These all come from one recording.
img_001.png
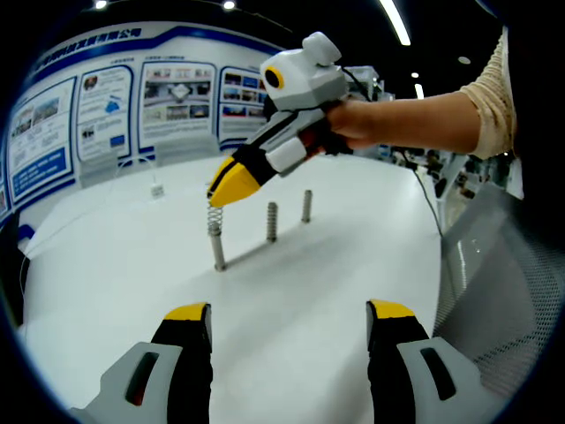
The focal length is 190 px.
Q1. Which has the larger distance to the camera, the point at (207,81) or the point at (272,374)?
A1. The point at (207,81).

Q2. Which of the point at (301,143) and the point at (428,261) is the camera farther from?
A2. The point at (428,261).

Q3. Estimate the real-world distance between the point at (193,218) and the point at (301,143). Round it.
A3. Approx. 27 cm.

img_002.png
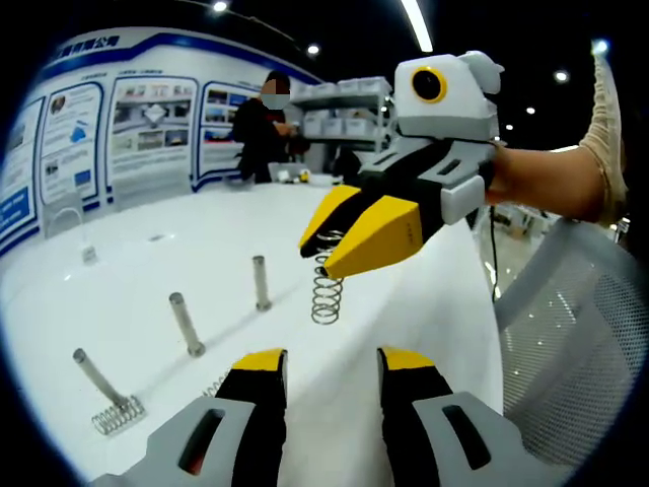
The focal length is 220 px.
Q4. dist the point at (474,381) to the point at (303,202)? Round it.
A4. Approx. 72 cm.

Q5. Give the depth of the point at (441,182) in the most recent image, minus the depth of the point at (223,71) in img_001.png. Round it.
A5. -167 cm.

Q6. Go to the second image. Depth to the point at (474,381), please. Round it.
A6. Approx. 13 cm.

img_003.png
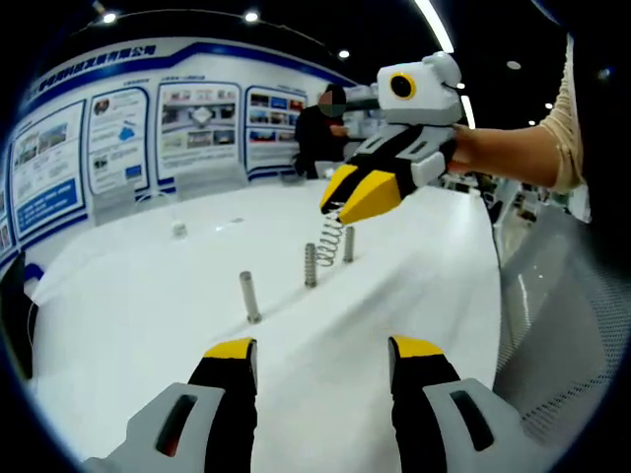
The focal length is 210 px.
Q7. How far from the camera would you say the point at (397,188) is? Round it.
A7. Approx. 14 cm.

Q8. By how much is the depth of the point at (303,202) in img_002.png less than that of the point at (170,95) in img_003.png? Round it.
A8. 50 cm.

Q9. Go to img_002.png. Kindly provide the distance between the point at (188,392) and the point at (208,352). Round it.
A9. Approx. 4 cm.

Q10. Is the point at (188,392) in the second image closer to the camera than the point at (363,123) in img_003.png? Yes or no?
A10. Yes.

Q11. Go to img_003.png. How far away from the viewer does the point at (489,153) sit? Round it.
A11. Approx. 16 cm.

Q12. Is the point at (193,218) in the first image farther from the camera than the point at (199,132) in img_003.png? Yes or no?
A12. No.

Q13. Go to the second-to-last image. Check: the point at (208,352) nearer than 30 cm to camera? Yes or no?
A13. Yes.

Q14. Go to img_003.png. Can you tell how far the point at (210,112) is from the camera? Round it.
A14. Approx. 166 cm.

